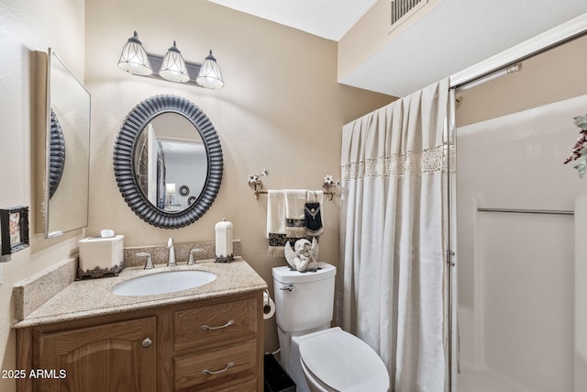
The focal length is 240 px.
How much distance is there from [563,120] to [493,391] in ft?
5.17

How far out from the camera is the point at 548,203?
4.34ft

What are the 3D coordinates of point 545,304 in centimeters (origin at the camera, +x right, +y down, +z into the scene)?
(135, 58, 131)

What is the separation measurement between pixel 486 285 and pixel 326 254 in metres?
1.05

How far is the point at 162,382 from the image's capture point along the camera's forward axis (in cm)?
98

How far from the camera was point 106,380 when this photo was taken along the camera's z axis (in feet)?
2.95

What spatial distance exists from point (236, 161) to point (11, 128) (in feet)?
3.33

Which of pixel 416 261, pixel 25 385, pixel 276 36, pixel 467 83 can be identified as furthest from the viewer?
pixel 276 36

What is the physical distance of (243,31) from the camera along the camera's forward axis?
67.2 inches

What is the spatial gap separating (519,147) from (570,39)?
782mm

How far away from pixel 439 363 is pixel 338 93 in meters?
1.90

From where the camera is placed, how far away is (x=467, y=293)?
5.28ft

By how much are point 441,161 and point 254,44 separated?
1460 mm

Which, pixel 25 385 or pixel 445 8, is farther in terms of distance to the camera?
pixel 445 8

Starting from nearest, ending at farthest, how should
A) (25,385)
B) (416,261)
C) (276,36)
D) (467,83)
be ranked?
1. (25,385)
2. (467,83)
3. (416,261)
4. (276,36)

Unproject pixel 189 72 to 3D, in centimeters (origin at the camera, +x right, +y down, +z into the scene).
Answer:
(-66, -77, 154)

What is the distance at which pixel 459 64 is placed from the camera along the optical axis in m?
1.65

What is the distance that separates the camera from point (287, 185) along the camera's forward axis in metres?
1.83

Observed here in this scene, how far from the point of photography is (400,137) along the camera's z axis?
145cm

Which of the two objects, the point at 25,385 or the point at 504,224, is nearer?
the point at 25,385

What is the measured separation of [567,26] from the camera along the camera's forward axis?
818 mm

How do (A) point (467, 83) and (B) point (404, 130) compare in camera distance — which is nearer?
(A) point (467, 83)

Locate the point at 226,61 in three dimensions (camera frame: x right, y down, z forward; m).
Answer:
(-0.46, -0.91, 1.66)
